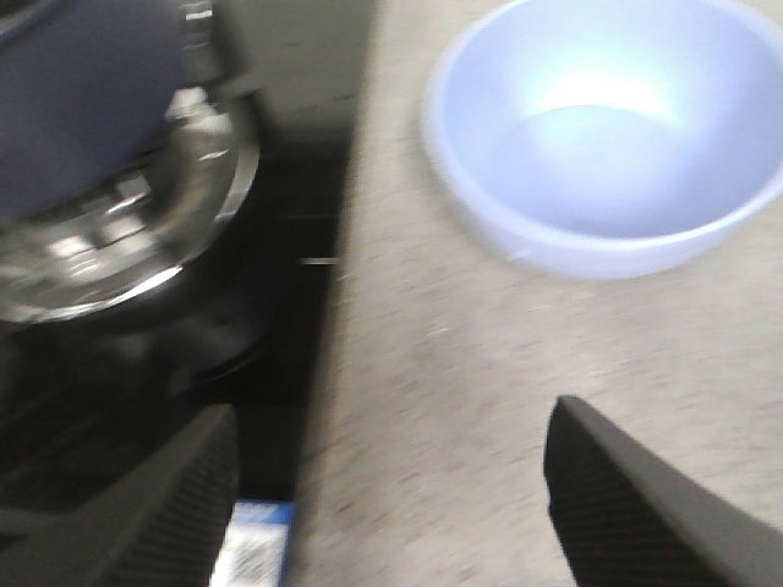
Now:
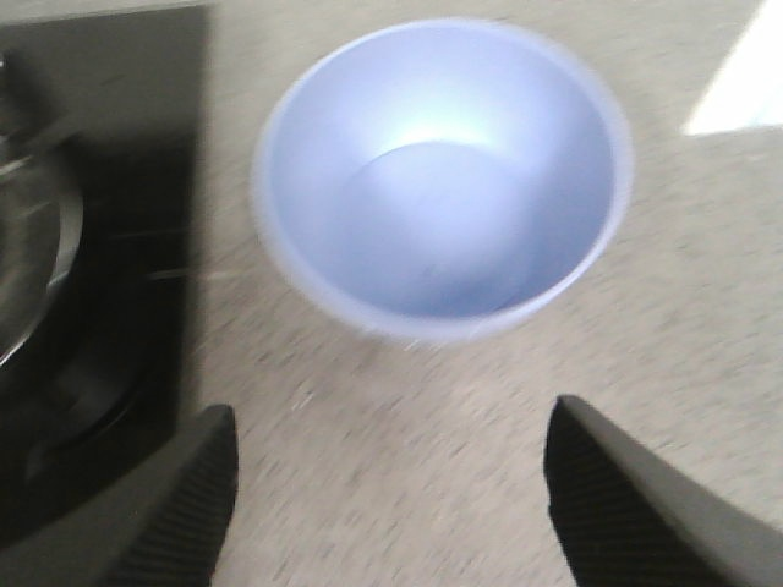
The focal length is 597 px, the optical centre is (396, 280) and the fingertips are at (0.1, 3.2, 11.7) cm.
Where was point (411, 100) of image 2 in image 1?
[578, 59]
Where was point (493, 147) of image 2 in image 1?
[657, 109]
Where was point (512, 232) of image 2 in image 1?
[671, 190]
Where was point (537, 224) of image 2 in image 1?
[700, 180]
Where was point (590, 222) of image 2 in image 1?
[763, 168]
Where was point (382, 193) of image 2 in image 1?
[538, 149]
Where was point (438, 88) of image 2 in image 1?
[607, 47]
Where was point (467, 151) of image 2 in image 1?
[627, 115]
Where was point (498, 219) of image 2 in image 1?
[657, 178]
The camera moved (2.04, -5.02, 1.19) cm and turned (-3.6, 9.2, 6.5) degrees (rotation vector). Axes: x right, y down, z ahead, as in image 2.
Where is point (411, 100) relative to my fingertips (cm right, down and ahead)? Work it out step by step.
Match in image 1: (578, 59)
Lens distortion: small
Corrected for the turn = (578, 59) rotated by (3.6, -9.2, -6.5) degrees = (453, 9)
Shift in y = 9 - 100 = -91 px
Pixels from centre = 9 - 280 = -271 px
Depth = (focal length × move down - pixels from centre × move ahead) / shift = (597 × (-5.02) - (-271) × 1.19) / (-91) = (-2996.94 - (-322.49)) / (-91) = -2674.45 / (-91) = 29.4 cm
Right of the camera = (x - centre x) × depth / focal length = (411 - 396) × 29.4 / 597 = 0.7 cm
Down from the camera = (y - centre y) × depth / focal length = (100 - 280) × 29.4 / 597 = -8.9 cm
From the fingertips = (right, down, depth) - fingertips = (0.7, -8.9, 29.4) - (0.1, 3.2, 11.7) = (0.6, -12.1, 17.7) cm
Would closing now pinch that exact spot? no
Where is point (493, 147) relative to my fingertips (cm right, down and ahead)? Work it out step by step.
Match in image 1: (657, 109)
Lens distortion: small
Corrected for the turn = (657, 109) rotated by (3.6, -9.2, -6.5) degrees = (532, 55)
Shift in y = 55 - 147 = -92 px
Pixels from centre = 55 - 280 = -225 px
Depth = (focal length × move down - pixels from centre × move ahead) / shift = (597 × (-5.02) - (-225) × 1.19) / (-92) = (-2996.94 - (-267.75)) / (-92) = -2729.19 / (-92) = 29.7 cm
Right of the camera = (x - centre x) × depth / focal length = (493 - 396) × 29.7 / 597 = 4.8 cm
Down from the camera = (y - centre y) × depth / focal length = (147 - 280) × 29.7 / 597 = -6.6 cm
From the fingertips = (right, down, depth) - fingertips = (4.8, -6.6, 29.7) - (0.1, 3.2, 11.7) = (4.7, -9.8, 18.0) cm
Would closing now pinch that exact spot? no
